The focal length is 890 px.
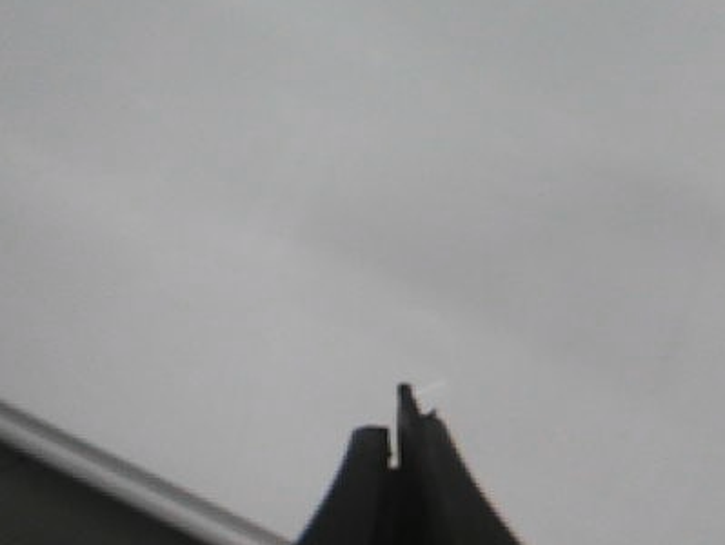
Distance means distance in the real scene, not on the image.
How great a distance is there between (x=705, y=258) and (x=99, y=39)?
237mm

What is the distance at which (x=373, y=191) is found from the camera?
328mm

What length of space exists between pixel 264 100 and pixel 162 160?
52mm

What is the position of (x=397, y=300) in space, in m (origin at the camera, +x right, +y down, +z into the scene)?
(0.013, 0.011, 0.339)

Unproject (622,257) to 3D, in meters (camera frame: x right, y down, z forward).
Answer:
(0.089, -0.005, 0.306)

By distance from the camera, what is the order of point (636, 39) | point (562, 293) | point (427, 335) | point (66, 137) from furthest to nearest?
point (66, 137)
point (427, 335)
point (562, 293)
point (636, 39)

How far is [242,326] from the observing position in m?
0.366

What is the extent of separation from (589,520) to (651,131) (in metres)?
0.150

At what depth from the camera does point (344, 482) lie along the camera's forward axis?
0.316ft

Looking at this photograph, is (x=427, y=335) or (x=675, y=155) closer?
(x=675, y=155)

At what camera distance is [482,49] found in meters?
0.298

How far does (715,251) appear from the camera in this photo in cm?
29.6

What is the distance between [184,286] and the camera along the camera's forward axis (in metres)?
0.370

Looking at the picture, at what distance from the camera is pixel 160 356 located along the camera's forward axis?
0.385m

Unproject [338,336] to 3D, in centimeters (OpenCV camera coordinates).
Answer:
(-0.9, 2.5, 35.2)

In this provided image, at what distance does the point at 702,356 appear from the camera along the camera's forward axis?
0.308 m

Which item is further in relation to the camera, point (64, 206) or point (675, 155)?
point (64, 206)

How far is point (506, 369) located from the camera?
0.334 metres

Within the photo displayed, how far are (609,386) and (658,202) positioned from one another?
0.070 meters

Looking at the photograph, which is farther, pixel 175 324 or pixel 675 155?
pixel 175 324

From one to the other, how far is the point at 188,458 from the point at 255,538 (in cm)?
4.6

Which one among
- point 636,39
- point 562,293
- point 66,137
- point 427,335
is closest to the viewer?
point 636,39

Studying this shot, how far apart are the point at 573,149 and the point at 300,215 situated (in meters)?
0.105
